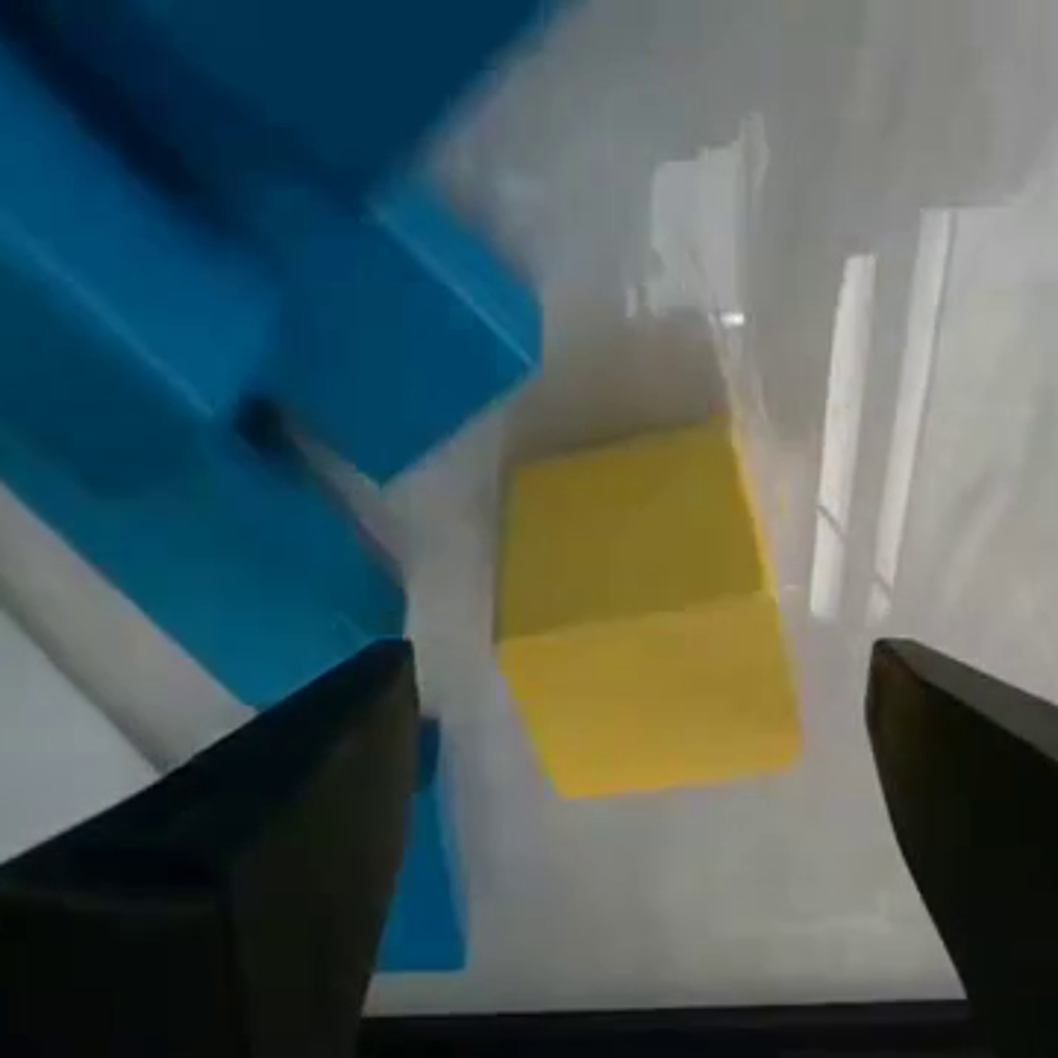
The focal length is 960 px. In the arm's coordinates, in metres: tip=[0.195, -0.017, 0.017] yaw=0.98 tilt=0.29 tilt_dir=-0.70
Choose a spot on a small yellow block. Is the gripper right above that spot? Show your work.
Small yellow block: at (650, 601)
Where the gripper would land: (633, 694)
Error right in the image ≈ 0.001 m
Error up in the image ≈ 0.014 m
Image right, in the arm's axes = (cos(yaw), sin(yaw)) = (cos(0.98), sin(0.98)) = (0.557, 0.830)
Image up, in the arm's axes = (-sin(yaw), cos(yaw)) = (-0.830, 0.557)
Move = error right × image right + error up × image up = 0.001 × (0.557, 0.830) + 0.014 × (-0.830, 0.557) = (-0.011, 0.009) m
Target = tip + move = (0.195, -0.017) + (-0.011, 0.009) = (0.184, -0.008) m
Distance to move = √((-0.011)² + 0.009²) = 0.014 m
Lined up (within 0.02 m)? 0.014 < 0.02, so yes
